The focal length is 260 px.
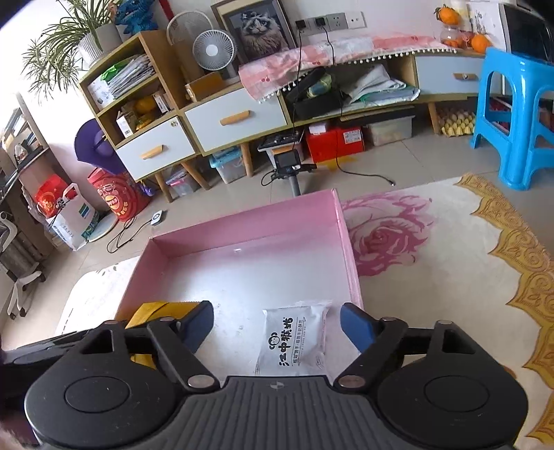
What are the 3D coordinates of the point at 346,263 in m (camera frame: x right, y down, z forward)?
(0.066, 0.019, 0.246)

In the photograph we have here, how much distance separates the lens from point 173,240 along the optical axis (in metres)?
0.32

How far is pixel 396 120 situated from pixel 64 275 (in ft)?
6.66

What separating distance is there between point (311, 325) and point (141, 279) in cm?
21.9

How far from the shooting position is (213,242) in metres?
0.32

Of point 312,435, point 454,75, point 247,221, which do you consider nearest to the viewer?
point 312,435

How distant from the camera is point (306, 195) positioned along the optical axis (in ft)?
0.90

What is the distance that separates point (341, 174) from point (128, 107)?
100.4 centimetres

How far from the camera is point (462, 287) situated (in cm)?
18.6

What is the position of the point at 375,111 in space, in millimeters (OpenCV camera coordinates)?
(372, -513, 844)

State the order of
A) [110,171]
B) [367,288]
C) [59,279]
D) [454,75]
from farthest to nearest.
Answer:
[59,279], [110,171], [454,75], [367,288]

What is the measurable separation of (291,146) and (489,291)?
93.1 centimetres

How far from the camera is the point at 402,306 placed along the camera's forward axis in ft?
0.65

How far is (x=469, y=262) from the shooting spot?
0.20m

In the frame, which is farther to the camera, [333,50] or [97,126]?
[97,126]

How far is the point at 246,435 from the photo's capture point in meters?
0.04

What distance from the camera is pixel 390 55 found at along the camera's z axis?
2.240 ft

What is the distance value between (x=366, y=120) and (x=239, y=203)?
2.009 ft

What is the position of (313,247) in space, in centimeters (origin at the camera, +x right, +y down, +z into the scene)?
(3.8, 0.3, 27.8)

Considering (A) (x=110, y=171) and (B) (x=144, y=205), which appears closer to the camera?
(A) (x=110, y=171)

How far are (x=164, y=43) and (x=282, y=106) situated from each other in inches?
23.42

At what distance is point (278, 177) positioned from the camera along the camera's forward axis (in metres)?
0.96

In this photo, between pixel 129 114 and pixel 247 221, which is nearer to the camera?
pixel 247 221
